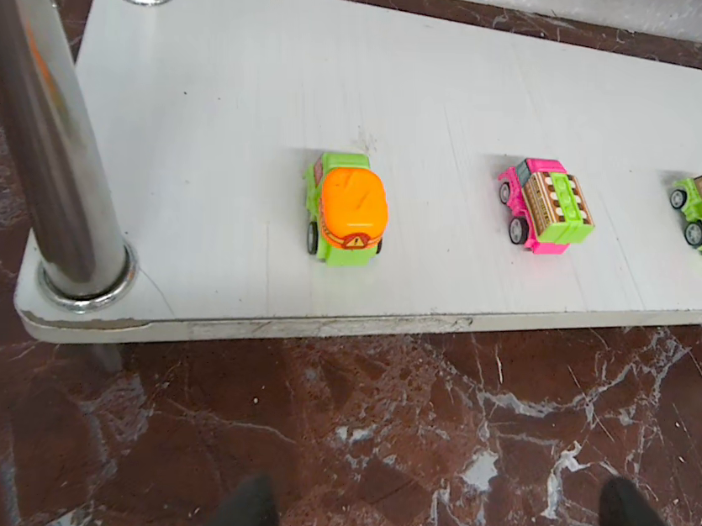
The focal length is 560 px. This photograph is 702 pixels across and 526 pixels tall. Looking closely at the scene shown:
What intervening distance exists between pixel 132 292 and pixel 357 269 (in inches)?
3.35

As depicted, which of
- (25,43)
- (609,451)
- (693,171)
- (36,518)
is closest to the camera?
(25,43)

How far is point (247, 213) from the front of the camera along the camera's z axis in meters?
0.252

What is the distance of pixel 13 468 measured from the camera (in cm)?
25.5

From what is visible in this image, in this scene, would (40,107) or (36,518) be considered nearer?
(40,107)

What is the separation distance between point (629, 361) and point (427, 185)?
171 millimetres

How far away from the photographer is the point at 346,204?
8.69 inches

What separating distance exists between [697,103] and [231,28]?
1.076ft

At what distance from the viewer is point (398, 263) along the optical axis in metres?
0.255

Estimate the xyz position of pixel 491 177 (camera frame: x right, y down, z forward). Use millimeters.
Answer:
(77, -43, 293)

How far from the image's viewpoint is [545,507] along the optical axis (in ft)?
0.932

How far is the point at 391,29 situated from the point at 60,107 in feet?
0.749

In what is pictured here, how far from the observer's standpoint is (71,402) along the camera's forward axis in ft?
0.885

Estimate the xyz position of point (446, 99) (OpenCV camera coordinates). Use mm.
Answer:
(56, -89, 316)

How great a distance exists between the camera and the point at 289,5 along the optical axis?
32.4 centimetres

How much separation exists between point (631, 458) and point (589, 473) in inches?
1.19

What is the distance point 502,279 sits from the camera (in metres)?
0.263

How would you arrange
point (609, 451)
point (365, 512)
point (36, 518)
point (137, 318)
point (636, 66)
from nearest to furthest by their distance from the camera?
1. point (137, 318)
2. point (36, 518)
3. point (365, 512)
4. point (609, 451)
5. point (636, 66)

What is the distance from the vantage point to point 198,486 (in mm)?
262

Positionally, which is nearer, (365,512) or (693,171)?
(365,512)

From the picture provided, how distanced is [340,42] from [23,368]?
209mm

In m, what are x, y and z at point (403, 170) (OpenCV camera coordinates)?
(0.029, -0.044, 0.282)

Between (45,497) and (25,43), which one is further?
(45,497)
